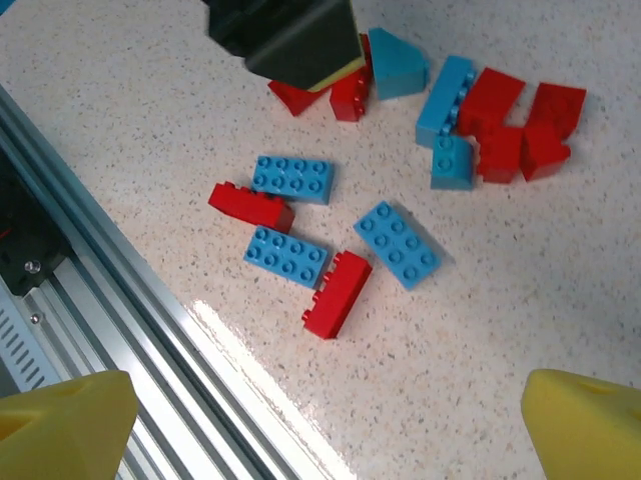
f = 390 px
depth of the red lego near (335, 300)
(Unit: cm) 27.7 cm.
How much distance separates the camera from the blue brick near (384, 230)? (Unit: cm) 29.2 cm.
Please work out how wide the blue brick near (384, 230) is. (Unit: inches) 1.2 in.
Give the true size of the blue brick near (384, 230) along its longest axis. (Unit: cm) 6.2 cm.
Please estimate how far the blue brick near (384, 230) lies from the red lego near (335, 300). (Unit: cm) 6.4 cm.
